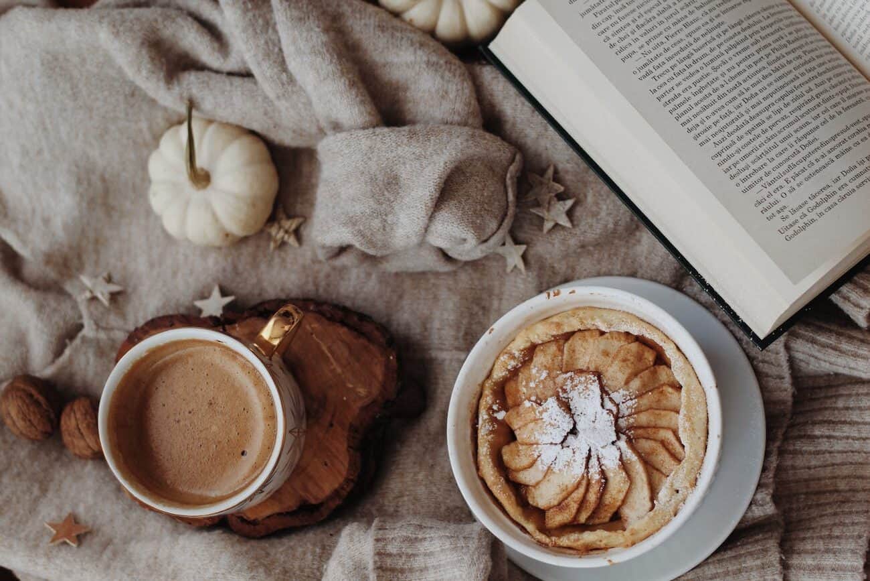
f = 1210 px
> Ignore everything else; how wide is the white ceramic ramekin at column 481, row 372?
Approximately 12.8cm.
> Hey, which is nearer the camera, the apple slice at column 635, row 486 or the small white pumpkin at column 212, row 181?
The apple slice.
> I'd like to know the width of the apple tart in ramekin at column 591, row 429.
Approximately 11.3cm.
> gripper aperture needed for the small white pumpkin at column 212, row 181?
Approximately 6.7cm.
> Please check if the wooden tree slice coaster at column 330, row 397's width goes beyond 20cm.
No.
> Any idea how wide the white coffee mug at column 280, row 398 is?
Approximately 9.1cm.
